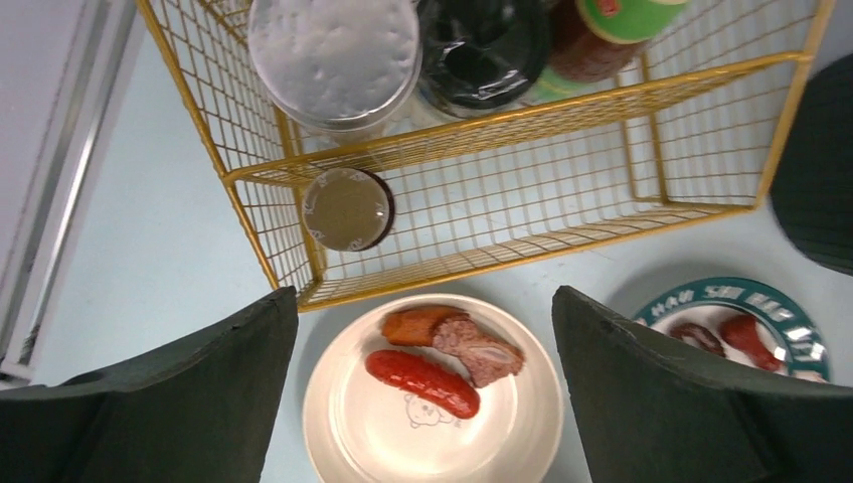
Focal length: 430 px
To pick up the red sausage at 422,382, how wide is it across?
2.7 cm.
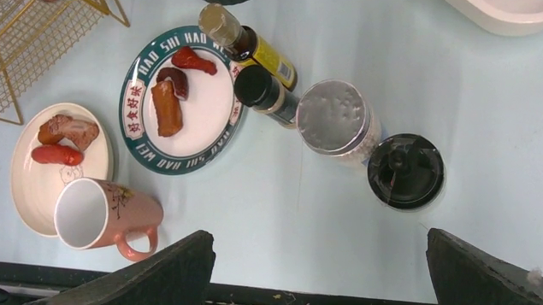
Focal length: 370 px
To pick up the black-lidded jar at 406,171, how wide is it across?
6.0 cm.
